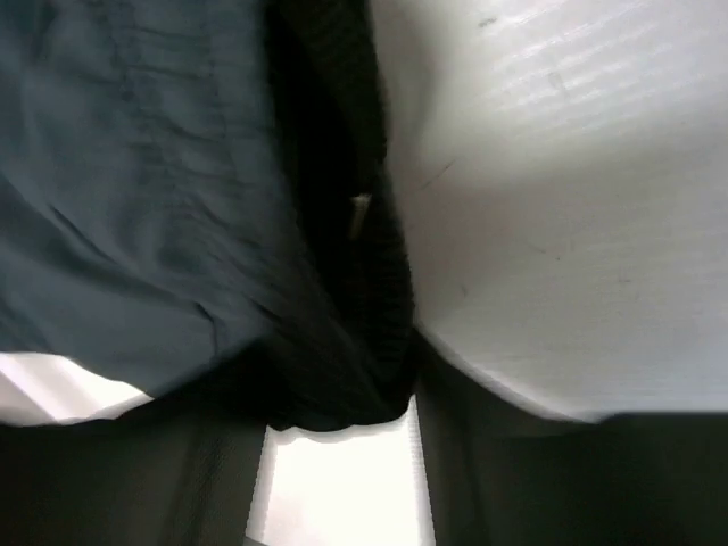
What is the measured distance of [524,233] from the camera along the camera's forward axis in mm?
108

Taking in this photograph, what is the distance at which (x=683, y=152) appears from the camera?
8.2 cm

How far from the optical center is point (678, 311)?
10.2 centimetres

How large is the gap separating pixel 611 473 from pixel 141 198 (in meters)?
0.167

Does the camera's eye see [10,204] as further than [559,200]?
Yes

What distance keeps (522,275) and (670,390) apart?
50 millimetres

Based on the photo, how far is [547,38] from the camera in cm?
8.1

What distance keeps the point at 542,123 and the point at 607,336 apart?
59 mm

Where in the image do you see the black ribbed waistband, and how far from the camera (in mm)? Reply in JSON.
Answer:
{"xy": [341, 341], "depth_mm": 116}

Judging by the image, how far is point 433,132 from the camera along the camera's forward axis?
103 millimetres

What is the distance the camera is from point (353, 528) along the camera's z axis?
320 mm

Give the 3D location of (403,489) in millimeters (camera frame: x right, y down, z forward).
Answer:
(20, 109, 231)

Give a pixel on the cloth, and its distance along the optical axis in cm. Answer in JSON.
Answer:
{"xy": [125, 205], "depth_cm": 16.4}

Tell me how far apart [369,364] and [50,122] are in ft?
0.484

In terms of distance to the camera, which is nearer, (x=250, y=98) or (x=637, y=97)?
(x=637, y=97)

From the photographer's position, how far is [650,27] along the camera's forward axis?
0.073 meters

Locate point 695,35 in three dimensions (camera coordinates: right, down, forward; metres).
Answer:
(0.054, -0.039, 0.071)

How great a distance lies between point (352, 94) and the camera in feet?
0.328

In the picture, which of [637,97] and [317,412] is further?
[317,412]
